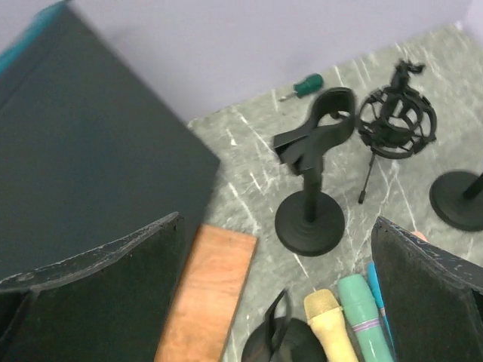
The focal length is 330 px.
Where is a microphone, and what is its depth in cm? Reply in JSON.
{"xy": [324, 313], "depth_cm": 40.6}
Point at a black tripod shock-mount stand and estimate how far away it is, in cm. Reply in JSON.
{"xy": [469, 196], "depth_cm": 51.1}
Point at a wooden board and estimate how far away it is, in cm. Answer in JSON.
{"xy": [215, 273], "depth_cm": 46.8}
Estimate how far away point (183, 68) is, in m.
0.548
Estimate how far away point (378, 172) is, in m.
0.567
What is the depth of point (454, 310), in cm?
7.8
